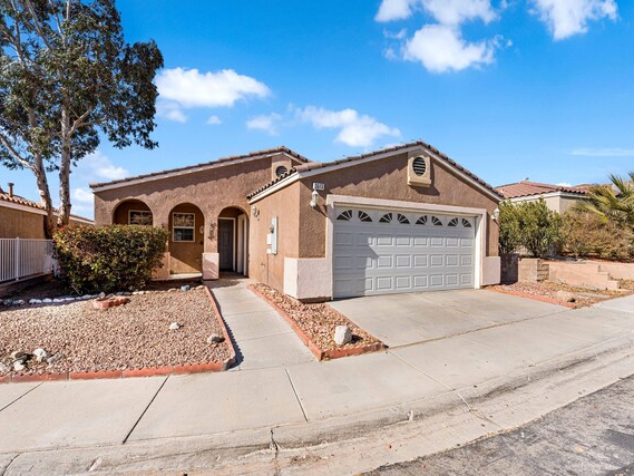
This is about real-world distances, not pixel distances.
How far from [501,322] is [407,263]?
3.02m

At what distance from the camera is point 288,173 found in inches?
338

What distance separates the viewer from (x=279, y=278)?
8960 millimetres

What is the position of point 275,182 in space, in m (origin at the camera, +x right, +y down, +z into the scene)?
(-1.20, -1.62, 9.37)

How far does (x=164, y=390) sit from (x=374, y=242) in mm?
6376

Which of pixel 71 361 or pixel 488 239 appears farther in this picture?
pixel 488 239

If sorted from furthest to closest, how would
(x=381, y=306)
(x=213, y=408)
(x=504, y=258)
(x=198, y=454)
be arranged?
(x=504, y=258), (x=381, y=306), (x=213, y=408), (x=198, y=454)

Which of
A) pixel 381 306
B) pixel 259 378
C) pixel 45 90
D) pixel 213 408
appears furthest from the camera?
pixel 45 90

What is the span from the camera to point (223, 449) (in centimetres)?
305

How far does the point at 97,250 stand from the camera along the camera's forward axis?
823 centimetres

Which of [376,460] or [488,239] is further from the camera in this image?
[488,239]

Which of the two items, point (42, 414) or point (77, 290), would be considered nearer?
point (42, 414)

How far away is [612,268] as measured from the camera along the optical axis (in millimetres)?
13366

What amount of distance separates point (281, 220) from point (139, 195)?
18.6 ft

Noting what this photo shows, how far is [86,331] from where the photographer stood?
5.69 meters

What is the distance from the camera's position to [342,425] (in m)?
3.40

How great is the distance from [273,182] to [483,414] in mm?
7541

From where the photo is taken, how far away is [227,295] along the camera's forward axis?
874 cm

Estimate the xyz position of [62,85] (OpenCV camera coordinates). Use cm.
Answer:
(-746, -448, 932)

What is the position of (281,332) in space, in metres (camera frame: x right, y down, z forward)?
(-0.67, 1.77, 6.06)

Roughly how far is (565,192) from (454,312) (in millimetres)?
15263

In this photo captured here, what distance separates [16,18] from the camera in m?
9.53

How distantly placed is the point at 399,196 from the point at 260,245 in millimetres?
4783
